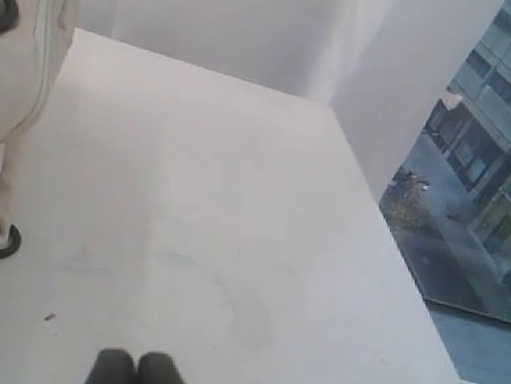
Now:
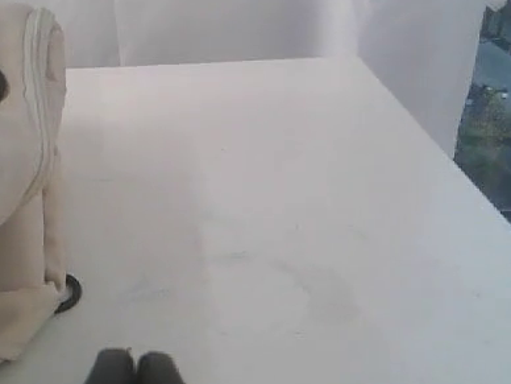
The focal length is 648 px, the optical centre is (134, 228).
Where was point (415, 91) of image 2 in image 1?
[368, 158]
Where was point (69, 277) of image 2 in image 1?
[12, 227]
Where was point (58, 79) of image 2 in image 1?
[67, 29]
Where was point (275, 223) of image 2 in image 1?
[220, 238]
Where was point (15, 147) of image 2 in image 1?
[15, 81]
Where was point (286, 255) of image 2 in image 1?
[223, 271]
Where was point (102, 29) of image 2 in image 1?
out of view
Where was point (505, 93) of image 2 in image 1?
[426, 185]
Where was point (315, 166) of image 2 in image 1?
[269, 197]
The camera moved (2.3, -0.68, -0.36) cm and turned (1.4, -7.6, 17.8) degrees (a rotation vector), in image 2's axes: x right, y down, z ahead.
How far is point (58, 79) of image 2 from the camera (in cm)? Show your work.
Same point in image 1: (67, 29)
Lens distortion: small
With the camera's turn undone = (67, 29) rotated by (-1.4, 7.6, -17.8) degrees = (98, 64)
Parallax in x = 98 - 58 = 40 px
Pixels from centre = 98 - 134 = -36 px
Depth = (focal length * move right - pixels from centre * move ahead) / parallax = (648 * 2.3 - (-36) * (-0.36)) / 40 = (1490.4 - 12.96) / 40 = 1477.44 / 40 = 36.9 cm
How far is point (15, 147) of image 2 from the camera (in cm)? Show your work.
Same point in image 1: (15, 81)
Lens distortion: small
With the camera's turn undone = (15, 81) rotated by (-1.4, 7.6, -17.8) degrees = (66, 129)
Parallax in x = 66 - 15 = 51 px
Pixels from centre = 66 - 134 = -68 px
Depth = (focal length * move right - pixels from centre * move ahead) / parallax = (648 * 2.3 - (-68) * (-0.36)) / 51 = (1490.4 - 24.48) / 51 = 1465.92 / 51 = 28.7 cm
